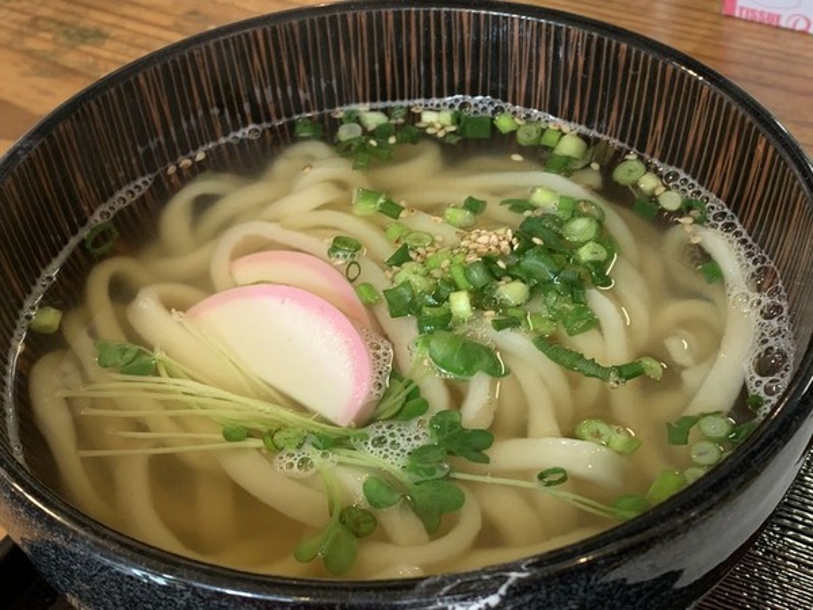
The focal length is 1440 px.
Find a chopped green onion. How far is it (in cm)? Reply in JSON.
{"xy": [607, 435], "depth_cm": 30.8}
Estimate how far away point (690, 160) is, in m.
0.359
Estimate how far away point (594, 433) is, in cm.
31.0
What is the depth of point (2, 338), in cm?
33.2
